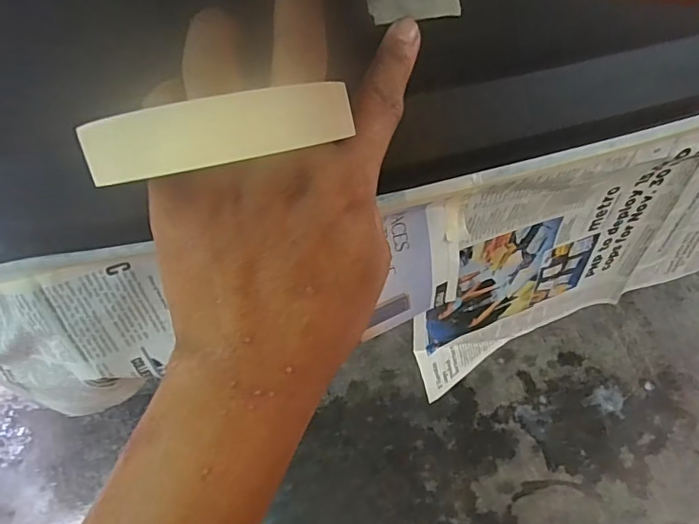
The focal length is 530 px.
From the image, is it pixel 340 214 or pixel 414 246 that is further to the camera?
pixel 414 246

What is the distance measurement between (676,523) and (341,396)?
0.560 meters

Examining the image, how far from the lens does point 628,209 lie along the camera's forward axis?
47.6 centimetres

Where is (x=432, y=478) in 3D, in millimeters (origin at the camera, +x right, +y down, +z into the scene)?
(133, 343, 807)

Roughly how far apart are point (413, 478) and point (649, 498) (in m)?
0.360

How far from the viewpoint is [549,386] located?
880 mm

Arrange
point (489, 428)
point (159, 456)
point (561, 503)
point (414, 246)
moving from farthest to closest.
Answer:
point (489, 428) → point (561, 503) → point (414, 246) → point (159, 456)

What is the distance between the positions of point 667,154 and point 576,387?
1.937 ft

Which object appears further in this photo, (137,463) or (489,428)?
(489,428)

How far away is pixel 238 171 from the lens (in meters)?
0.207

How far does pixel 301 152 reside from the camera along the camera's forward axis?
0.680 feet

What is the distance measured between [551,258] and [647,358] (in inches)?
21.17

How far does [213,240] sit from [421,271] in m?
0.230

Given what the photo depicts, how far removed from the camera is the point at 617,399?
33.10 inches

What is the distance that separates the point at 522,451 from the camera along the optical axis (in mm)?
814

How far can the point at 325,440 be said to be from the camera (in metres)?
0.889

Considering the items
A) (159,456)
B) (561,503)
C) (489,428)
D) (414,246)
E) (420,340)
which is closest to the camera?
(159,456)

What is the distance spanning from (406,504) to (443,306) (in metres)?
0.442

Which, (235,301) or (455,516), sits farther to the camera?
(455,516)

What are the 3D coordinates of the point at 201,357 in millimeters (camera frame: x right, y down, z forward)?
(-56, 37, 210)

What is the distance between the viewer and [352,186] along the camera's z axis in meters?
0.216

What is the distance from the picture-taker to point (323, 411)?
91.7 centimetres

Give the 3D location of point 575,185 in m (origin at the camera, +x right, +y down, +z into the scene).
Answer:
(0.174, -0.059, 0.390)
